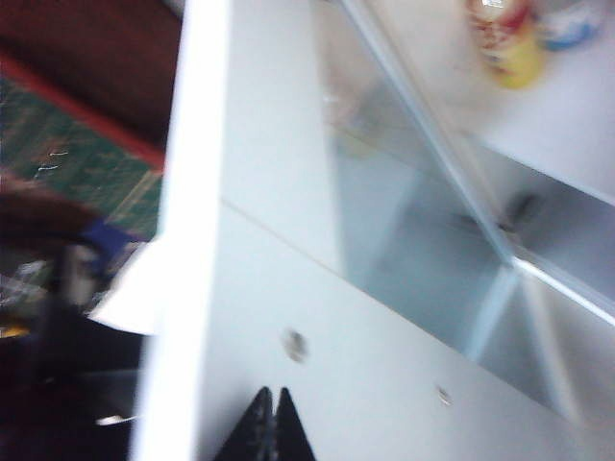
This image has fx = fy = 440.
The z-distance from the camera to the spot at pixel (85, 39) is 118 cm.
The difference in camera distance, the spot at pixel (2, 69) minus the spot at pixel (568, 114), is 66 cm.
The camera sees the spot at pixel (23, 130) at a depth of 124 cm.
